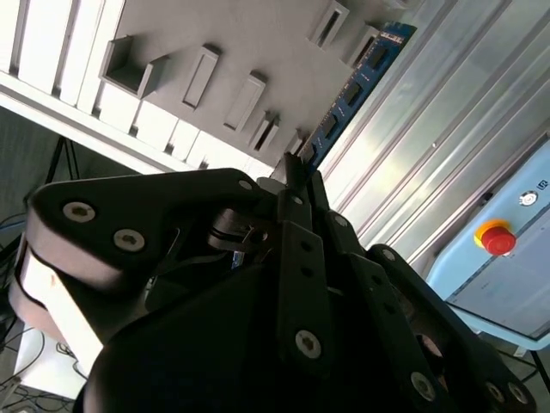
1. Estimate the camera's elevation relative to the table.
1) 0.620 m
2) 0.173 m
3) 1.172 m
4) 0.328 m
4
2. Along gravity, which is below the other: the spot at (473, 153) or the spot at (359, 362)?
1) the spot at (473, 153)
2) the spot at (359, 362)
1
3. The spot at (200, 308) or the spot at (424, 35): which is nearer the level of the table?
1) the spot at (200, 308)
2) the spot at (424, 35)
2
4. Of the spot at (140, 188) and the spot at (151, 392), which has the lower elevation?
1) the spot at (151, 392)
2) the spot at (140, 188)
2
